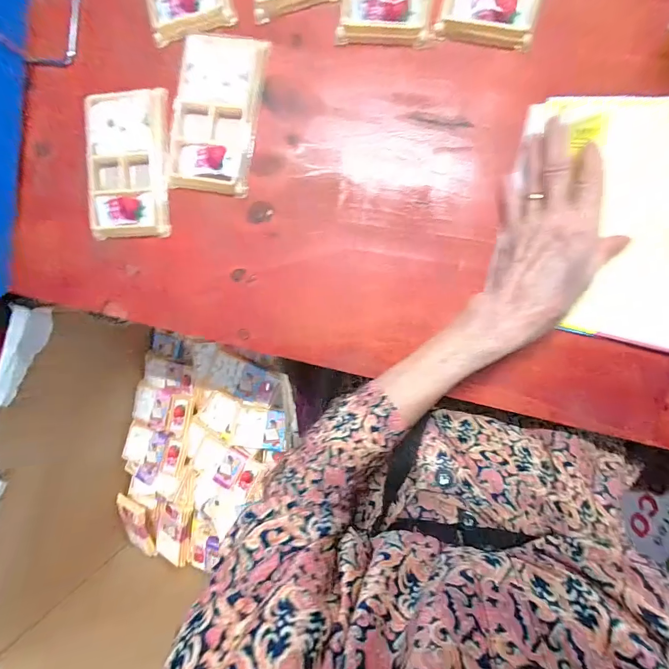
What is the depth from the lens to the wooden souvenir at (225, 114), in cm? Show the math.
Edges: (225, 35), (201, 191)
Physical size across the view: about 14.5 cm
Size in pixels = sqrt((225 - 201)^2 + (191 - 35)^2) = 158 px
Focal length: about 350 px
Distance from the camera = focal length * physical size / size in pixels = 350 * 14.5 / 158 = 32.1 cm
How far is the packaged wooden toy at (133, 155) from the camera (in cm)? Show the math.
Edges: (125, 91), (131, 238)
Physical size across the view: about 14.2 cm
Size in pixels = sqrt((131 - 125)^2 + (238 - 91)^2) = 147 px
Distance from the camera = focal length * physical size / size in pixels = 350 * 14.2 / 147 = 33.8 cm
